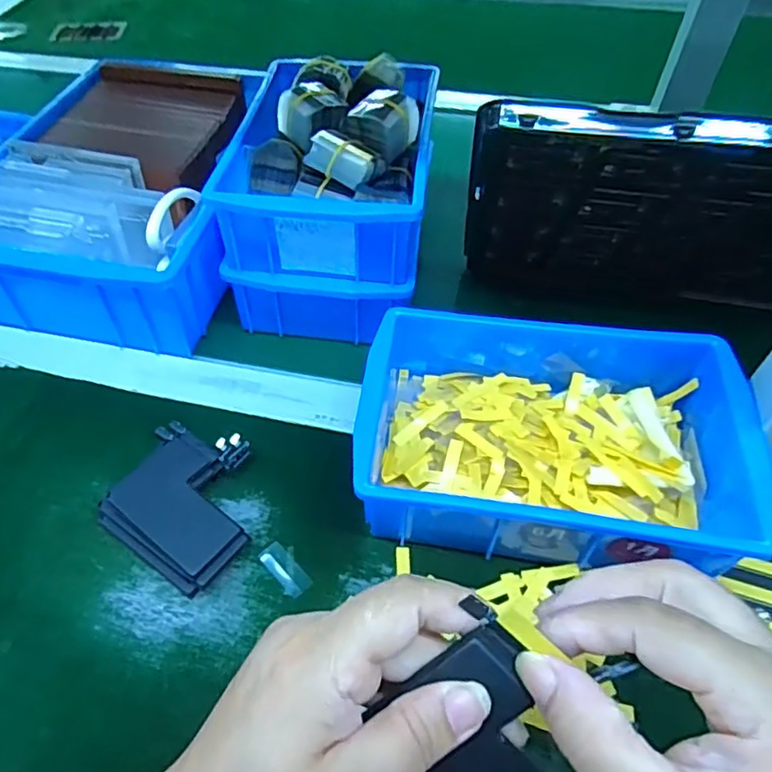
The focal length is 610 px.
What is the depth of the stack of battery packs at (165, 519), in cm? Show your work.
Opposite edges: (240, 435), (139, 556)
True size: about 9.3 cm
Size in pixels = sqrt((240 - 139)^2 + (556 - 435)^2) = 158 px
Depth = focal length * true size / size in pixels = 610 * 9.3 / 158 = 35.9 cm
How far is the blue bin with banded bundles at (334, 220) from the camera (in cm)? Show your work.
Opposite edges: (203, 191), (426, 191)
True size: about 15.8 cm
Size in pixels = 426 - 203 = 223 px
Depth = focal length * true size / size in pixels = 610 * 15.8 / 223 = 43.2 cm
